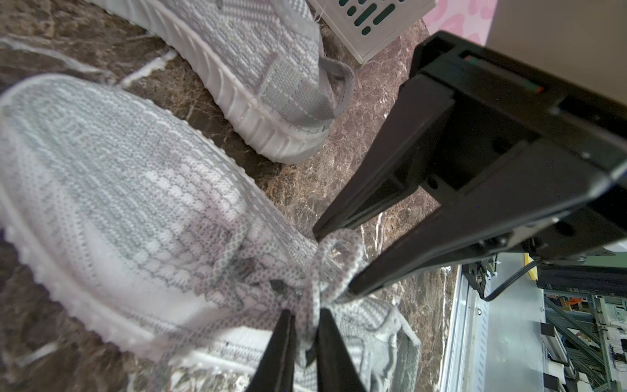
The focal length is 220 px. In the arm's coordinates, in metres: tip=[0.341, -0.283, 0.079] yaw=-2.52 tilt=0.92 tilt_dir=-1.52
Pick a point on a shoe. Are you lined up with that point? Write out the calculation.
Shoe: at (151, 237)
Where the gripper would land, going straight down: (249, 298)
Offset right in the picture ≈ -0.060 m
Offset up in the picture ≈ 0.032 m
Picture right, in the arm's axes = (cos(yaw), sin(yaw)) = (cos(-2.52), sin(-2.52)) = (-0.813, -0.582)
Picture up, in the arm's axes = (-sin(yaw), cos(yaw)) = (0.582, -0.813)
Move = offset right · picture right + offset up · picture up = -0.060 · (-0.813, -0.582) + 0.032 · (0.582, -0.813) = (0.067, 0.009) m
New position = tip + move = (0.341, -0.283) + (0.067, 0.009) = (0.408, -0.274) m
Distance to move = √(0.067² + 0.009²) = 0.068 m
Lined up (within 0.02 m)? 0.068 ≥ 0.02, so no
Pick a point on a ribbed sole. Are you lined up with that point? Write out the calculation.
Ribbed sole: at (275, 142)
Where the gripper would land, going straight down: (249, 298)
Offset right in the picture ≈ -0.002 m
Offset up in the picture ≈ 0.092 m
Picture right, in the arm's axes = (cos(yaw), sin(yaw)) = (cos(-2.52), sin(-2.52)) = (-0.813, -0.582)
Picture up, in the arm's axes = (-sin(yaw), cos(yaw)) = (0.582, -0.813)
Move = offset right · picture right + offset up · picture up = -0.002 · (-0.813, -0.582) + 0.092 · (0.582, -0.813) = (0.055, -0.074) m
New position = tip + move = (0.341, -0.283) + (0.055, -0.074) = (0.396, -0.357) m
Distance to move = √(0.055² + (-0.074)²) = 0.092 m
Lined up (within 0.02 m)? 0.092 ≥ 0.02, so no
